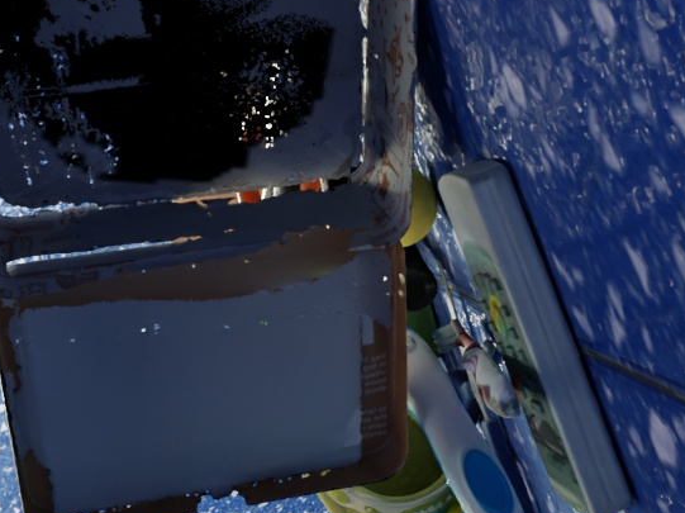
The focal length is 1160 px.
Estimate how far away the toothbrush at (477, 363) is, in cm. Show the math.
Edges: (448, 324), (516, 417)
Actual size parallel to the image plane ≈ 4.9 cm
Size in pixels = √((516 - 448)² + (417 - 324)²) = 115 px
Depth = focal length × actual size / size in pixels = 1160 × 4.9 / 115 = 49.4 cm
